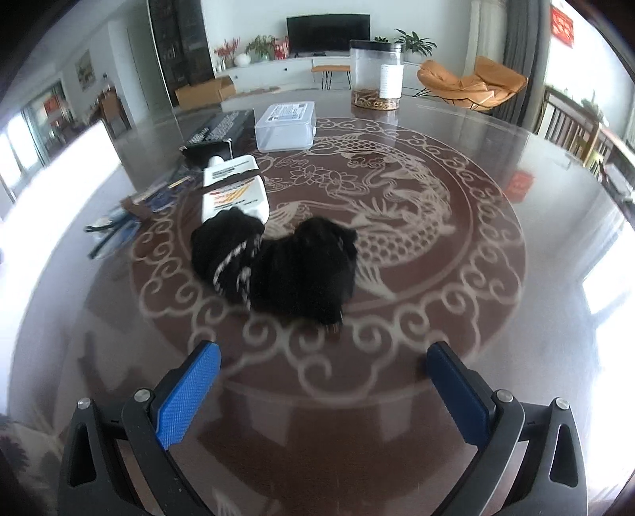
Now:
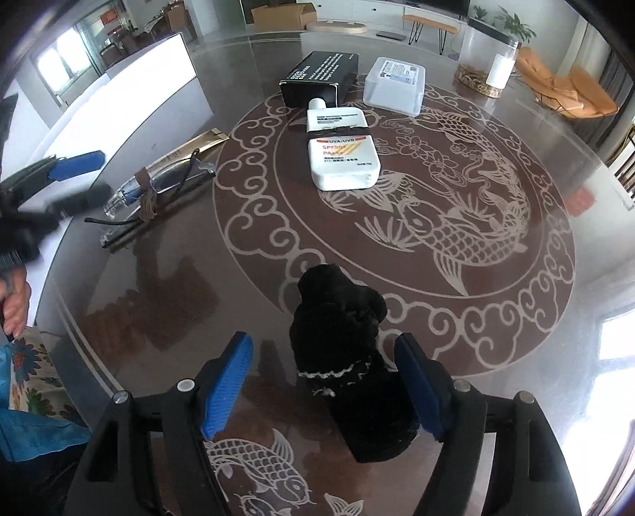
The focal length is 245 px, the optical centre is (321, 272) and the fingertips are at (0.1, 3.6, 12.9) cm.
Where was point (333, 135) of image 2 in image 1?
[225, 185]
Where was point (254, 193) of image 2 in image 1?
[162, 257]
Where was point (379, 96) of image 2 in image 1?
[272, 140]
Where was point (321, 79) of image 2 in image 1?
[216, 138]
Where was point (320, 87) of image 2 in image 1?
[216, 146]
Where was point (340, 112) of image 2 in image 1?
[233, 163]
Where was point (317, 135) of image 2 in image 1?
[210, 189]
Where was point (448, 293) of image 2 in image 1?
[369, 300]
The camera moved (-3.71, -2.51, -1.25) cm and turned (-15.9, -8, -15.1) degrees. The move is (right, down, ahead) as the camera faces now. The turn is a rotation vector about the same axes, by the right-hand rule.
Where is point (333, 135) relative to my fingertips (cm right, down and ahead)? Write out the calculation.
Same point in image 1: (225, 185)
Lens distortion: noticeable, but triangulation still works here
With the camera's turn undone = (225, 185) rotated by (15.9, 8, 15.1) degrees = (288, 82)
Parallax in y = 82 - 135 = -53 px
Pixels from centre = 82 - 272 = -190 px
Depth = (focal length · move down - pixels from centre · move ahead) / parallax = (245 · (-2.51) - (-190) · (-1.25)) / (-53) = (-614.95 - 237.5) / (-53) = -852.45 / (-53) = 16.1 cm
Right of the camera ≈ 0.9 cm
Down from the camera ≈ -10.1 cm
From the fingertips = (right, down, depth) - fingertips = (0.9, -10.1, 16.1) - (0.1, 3.6, 12.9) = (0.8, -13.7, 3.2) cm
Between the fingers? no
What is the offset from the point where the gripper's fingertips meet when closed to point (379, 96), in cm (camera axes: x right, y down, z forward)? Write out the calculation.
Same point in image 1: (272, 140)
Lens distortion: too large to triangulate
Depth ≈ 19.6 cm
Right of the camera ≈ 5.9 cm
Down from the camera ≈ -17.8 cm
From the fingertips = (right, down, depth) - fingertips = (5.9, -17.8, 19.6) - (0.1, 3.6, 12.9) = (5.8, -21.4, 6.7) cm
Between the fingers? no
